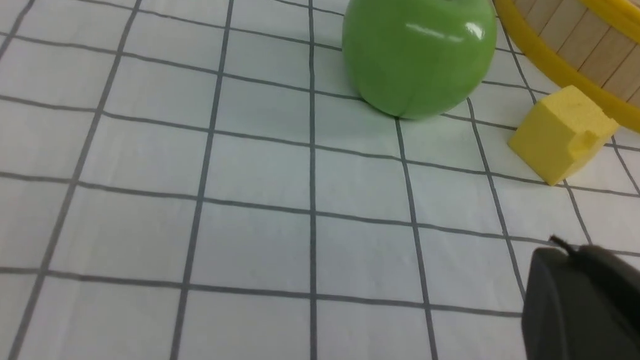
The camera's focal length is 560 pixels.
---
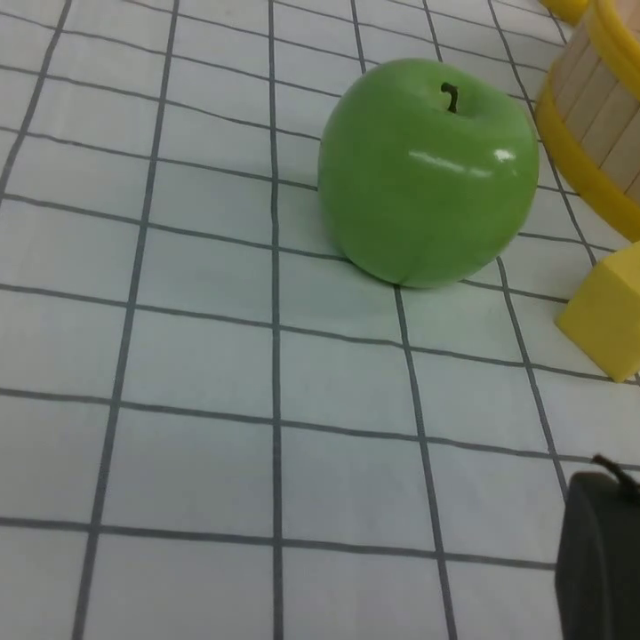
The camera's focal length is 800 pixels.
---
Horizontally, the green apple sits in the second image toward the right.
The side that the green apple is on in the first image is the right.
